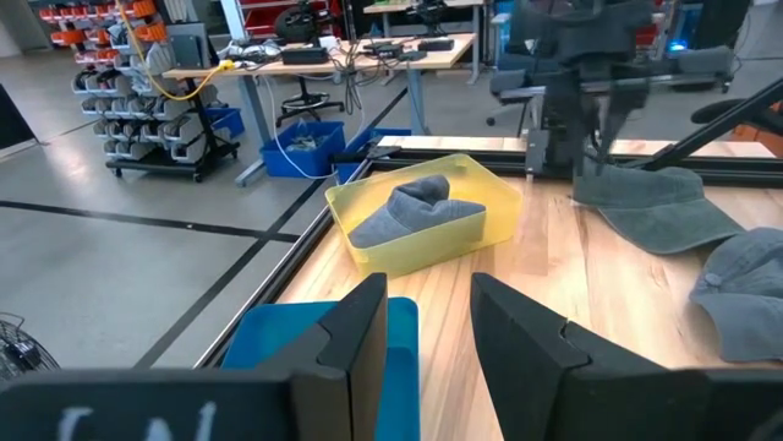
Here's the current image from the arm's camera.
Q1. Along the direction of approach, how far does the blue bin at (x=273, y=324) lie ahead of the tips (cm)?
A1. 27.3 centimeters.

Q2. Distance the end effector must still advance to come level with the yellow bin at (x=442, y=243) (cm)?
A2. 39.7 centimeters.

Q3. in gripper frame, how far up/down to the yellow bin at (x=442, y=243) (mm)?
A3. 150 millimeters down.

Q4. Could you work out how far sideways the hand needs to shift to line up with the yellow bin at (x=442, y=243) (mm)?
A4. 52 millimeters right.

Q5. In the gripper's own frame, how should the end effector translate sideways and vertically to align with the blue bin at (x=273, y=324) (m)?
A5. 0.144 meters left and 0.194 meters down.

